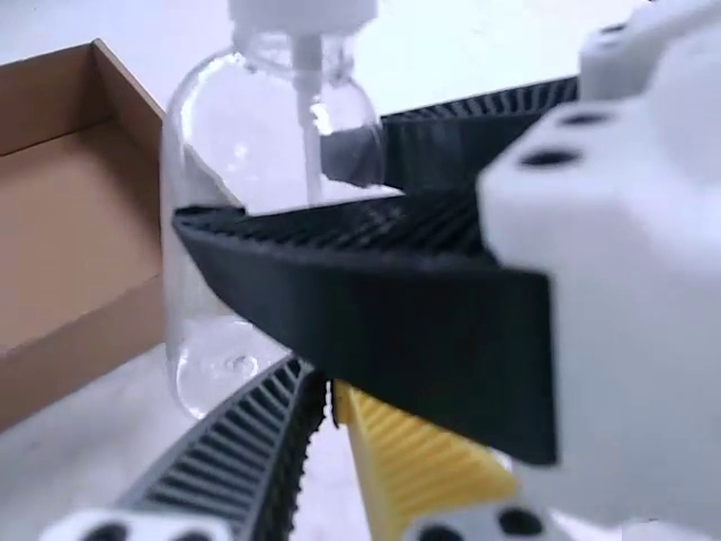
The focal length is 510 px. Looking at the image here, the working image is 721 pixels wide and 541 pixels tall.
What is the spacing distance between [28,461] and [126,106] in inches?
6.87

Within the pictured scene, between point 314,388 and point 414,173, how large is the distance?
0.172 feet

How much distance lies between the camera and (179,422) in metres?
0.219

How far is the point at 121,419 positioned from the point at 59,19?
0.327 metres

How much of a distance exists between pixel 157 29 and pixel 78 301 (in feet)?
0.809

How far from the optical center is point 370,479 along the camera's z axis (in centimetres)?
9.3

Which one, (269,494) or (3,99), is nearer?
(269,494)

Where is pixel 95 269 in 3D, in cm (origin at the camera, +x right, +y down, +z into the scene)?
(-13.4, -0.1, 25.6)

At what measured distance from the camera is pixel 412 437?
100mm

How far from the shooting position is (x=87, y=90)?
277 millimetres

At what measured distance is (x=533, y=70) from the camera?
41.9 centimetres

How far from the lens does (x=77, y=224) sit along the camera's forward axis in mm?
270

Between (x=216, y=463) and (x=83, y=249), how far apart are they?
21.5 centimetres

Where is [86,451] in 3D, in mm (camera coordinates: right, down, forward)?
(-112, 73, 208)

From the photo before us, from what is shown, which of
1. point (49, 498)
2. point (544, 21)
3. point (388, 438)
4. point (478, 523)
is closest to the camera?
point (478, 523)

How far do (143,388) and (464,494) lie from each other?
182mm

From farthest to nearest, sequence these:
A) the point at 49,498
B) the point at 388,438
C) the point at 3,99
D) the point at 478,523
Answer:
the point at 3,99, the point at 49,498, the point at 388,438, the point at 478,523

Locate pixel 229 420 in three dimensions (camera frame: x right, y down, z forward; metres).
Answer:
(-0.025, 0.028, 0.097)

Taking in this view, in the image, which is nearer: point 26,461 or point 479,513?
point 479,513

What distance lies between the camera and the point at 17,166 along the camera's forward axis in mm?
282

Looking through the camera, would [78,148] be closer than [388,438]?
No

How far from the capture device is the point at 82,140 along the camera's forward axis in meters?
0.292

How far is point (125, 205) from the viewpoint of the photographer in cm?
28.1
